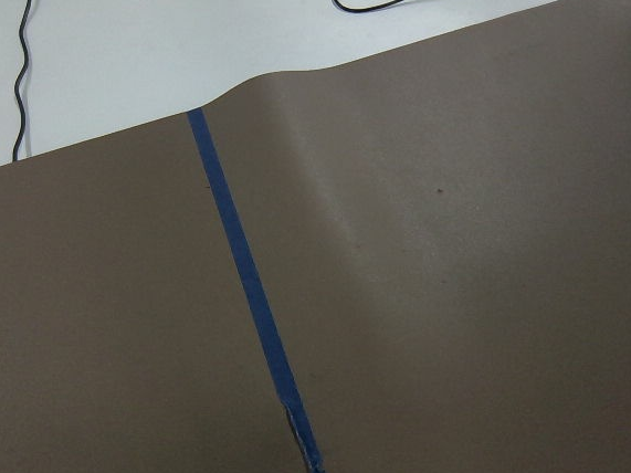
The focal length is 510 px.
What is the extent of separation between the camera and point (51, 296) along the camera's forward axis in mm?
285

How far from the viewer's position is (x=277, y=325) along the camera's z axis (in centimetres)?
27.0

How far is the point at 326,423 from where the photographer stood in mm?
246

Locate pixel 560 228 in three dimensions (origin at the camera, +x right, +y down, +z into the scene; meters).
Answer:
(0.138, -0.005, 0.289)

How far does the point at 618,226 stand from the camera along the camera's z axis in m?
0.288

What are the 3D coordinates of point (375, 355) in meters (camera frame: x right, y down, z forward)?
(0.030, 0.060, 0.260)

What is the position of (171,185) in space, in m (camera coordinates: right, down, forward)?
(-0.088, -0.031, 0.315)

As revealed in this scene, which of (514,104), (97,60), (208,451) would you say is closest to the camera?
(208,451)

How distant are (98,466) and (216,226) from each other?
0.137 m

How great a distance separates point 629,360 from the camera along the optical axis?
252 mm

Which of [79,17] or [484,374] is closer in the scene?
[484,374]

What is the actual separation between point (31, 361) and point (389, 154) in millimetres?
232

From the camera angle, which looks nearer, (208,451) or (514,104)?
(208,451)

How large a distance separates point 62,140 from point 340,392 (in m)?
0.365

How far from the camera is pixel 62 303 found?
11.13 inches

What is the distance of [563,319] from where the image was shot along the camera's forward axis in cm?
26.4

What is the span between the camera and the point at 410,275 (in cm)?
28.0

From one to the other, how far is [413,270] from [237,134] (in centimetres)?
14.2

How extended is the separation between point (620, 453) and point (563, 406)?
3.0 cm

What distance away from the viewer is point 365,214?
0.299 m

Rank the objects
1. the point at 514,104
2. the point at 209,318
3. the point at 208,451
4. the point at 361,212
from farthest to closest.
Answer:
1. the point at 514,104
2. the point at 361,212
3. the point at 209,318
4. the point at 208,451
